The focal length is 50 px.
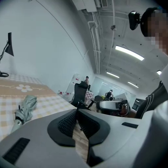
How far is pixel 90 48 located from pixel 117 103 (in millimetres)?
3221

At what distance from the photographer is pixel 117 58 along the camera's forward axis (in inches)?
122.05

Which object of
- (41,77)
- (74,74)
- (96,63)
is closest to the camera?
(41,77)

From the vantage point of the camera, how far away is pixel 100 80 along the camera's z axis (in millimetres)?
5389

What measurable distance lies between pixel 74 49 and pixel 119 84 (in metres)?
5.445

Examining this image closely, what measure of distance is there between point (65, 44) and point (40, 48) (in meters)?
0.740

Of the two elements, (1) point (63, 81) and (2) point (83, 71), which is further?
(2) point (83, 71)

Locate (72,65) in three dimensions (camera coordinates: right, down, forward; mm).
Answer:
(-416, -725, 1819)

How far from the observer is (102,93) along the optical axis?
5.106 m

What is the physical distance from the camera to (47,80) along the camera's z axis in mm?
1063

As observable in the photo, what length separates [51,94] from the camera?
53.7cm

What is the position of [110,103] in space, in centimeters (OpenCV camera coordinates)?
(8.5, 6.2, 14.5)

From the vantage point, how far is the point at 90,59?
10.171ft

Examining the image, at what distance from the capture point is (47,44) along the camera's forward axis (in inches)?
28.13

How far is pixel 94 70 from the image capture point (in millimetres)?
5229

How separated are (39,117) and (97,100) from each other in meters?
2.586

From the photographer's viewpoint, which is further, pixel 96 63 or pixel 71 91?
pixel 96 63
